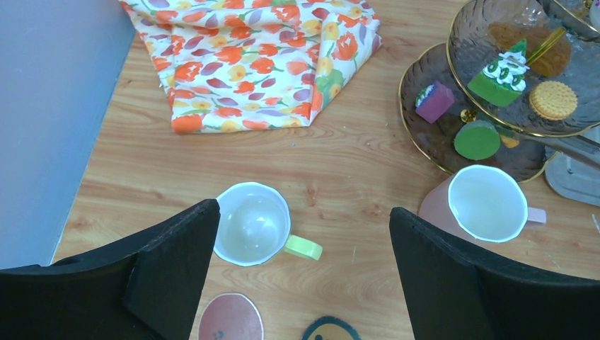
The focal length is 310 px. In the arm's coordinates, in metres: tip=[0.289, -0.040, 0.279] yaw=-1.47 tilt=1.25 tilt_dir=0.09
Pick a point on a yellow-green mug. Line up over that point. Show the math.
Yellow-green mug: pixel (255, 235)
Going straight down, the gripper lands at: (300, 253)
Error right in the image ≈ -0.059 m
Error up in the image ≈ 0.032 m
Image right, in the arm's axes = (cos(yaw), sin(yaw)) = (cos(-1.47), sin(-1.47)) = (0.101, -0.995)
Image up, in the arm's axes = (-sin(yaw), cos(yaw)) = (0.995, 0.101)
Move = error right × image right + error up × image up = -0.059 × (0.101, -0.995) + 0.032 × (0.995, 0.101) = (0.026, 0.062) m
Goal = tip + move = (0.289, -0.040) + (0.026, 0.062) = (0.315, 0.022) m
Length of the move = √(0.026² + 0.062²) = 0.067 m
Lined up already (within 0.02 m)? 0.067 ≥ 0.02, so no
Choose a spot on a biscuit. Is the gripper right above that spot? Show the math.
Biscuit: pixel (552, 97)
Going straight down, the gripper lands at: (300, 253)
Error right in the image ≈ 0.280 m
Error up in the image ≈ 0.173 m
Image right, in the arm's axes = (cos(yaw), sin(yaw)) = (cos(-1.47), sin(-1.47)) = (0.101, -0.995)
Image up, in the arm's axes = (-sin(yaw), cos(yaw)) = (0.995, 0.101)
Move = error right × image right + error up × image up = 0.280 × (0.101, -0.995) + 0.173 × (0.995, 0.101) = (0.200, -0.261) m
Goal = tip + move = (0.289, -0.040) + (0.200, -0.261) = (0.489, -0.301) m
Length of the move = √(0.200² + (-0.261)²) = 0.329 m
Lined up (within 0.02 m)? 0.329 ≥ 0.02, so no
